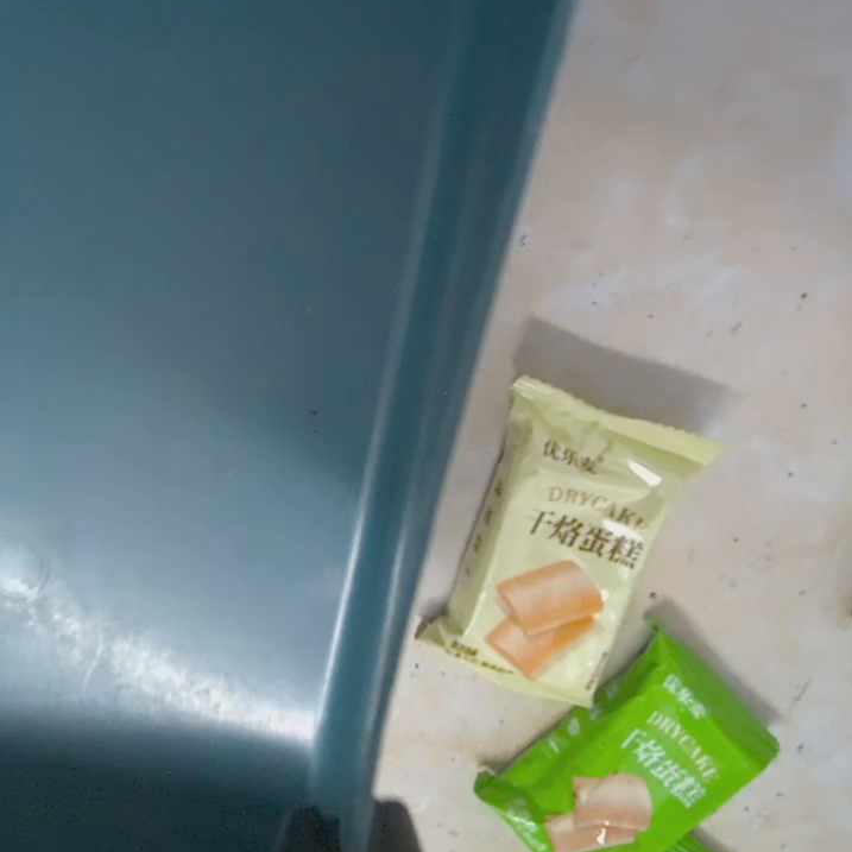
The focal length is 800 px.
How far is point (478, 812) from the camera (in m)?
0.251
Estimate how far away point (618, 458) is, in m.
0.206
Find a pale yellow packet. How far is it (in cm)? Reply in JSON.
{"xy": [594, 472], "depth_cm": 20.7}
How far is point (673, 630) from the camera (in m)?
0.234
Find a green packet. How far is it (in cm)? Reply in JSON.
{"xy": [642, 763], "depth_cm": 22.8}
